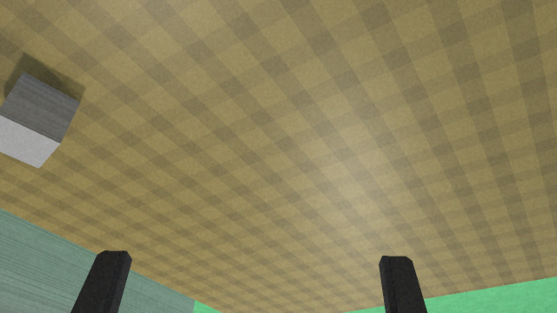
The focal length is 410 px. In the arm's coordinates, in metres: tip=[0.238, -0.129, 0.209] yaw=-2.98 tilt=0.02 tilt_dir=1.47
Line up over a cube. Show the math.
Cube: at (34, 120)
Spot straight below the gripper: (271, 16)
Error right in the picture ≈ -0.137 m
Error up in the picture ≈ -0.051 m
Picture right, in the arm's axes = (cos(yaw), sin(yaw)) = (cos(-2.98), sin(-2.98)) = (-0.987, -0.161)
Picture up, in the arm's axes = (-sin(yaw), cos(yaw)) = (0.161, -0.987)
Move = error right × picture right + error up × picture up = -0.137 × (-0.987, -0.161) + (-0.051) × (0.161, -0.987) = (0.127, 0.072) m
Target = tip + move = (0.238, -0.129) + (0.127, 0.072) = (0.365, -0.057) m
Distance to move = √(0.127² + 0.072²) = 0.146 m
Lined up before moving (within 0.02 m)? 0.146 ≥ 0.02, so no
